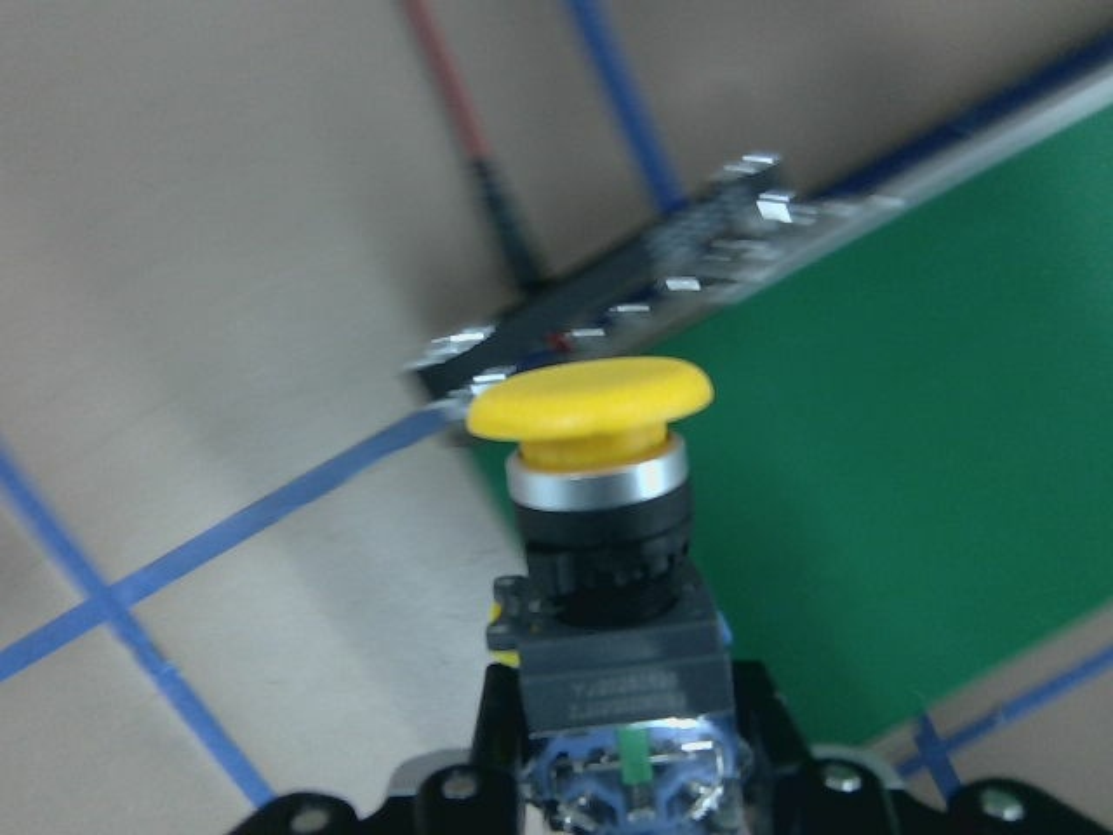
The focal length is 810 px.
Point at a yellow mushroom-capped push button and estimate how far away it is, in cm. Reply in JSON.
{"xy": [588, 416], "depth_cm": 12.7}
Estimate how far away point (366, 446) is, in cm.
28.6
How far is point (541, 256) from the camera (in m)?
0.28
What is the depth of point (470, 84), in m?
0.26
